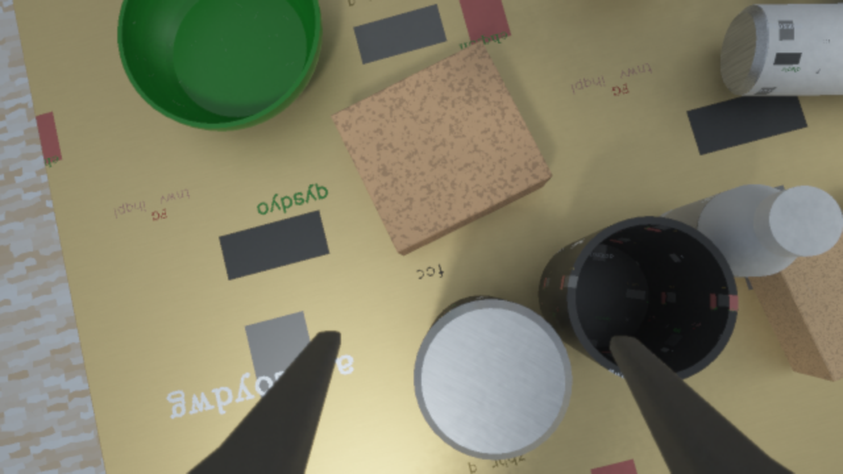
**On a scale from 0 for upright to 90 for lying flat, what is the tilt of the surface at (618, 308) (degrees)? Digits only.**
90

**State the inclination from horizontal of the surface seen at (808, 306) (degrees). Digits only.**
1

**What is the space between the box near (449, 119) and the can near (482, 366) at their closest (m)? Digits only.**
0.042

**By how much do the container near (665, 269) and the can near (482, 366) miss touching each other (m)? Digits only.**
0.007

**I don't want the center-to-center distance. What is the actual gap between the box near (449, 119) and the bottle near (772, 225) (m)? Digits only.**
0.075

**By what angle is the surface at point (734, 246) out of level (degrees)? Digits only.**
69

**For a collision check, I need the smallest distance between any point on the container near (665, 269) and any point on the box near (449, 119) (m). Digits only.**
0.041

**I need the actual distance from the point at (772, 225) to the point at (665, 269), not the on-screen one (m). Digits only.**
0.091

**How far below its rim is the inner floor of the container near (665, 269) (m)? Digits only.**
0.104

